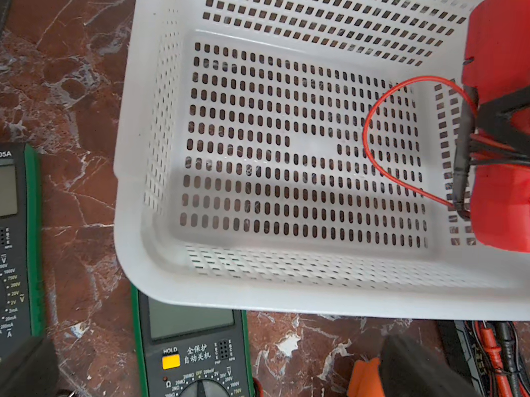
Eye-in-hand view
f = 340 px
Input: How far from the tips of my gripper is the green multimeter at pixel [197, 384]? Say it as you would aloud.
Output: One hundred seventy-three millimetres
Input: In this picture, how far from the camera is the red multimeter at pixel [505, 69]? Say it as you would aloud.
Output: Two hundred twenty-nine millimetres
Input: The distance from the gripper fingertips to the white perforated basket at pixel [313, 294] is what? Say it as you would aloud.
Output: One hundred twenty millimetres
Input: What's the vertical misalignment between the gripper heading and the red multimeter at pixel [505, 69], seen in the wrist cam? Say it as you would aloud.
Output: Up thirty-six millimetres
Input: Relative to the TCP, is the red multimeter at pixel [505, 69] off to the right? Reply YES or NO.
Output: YES
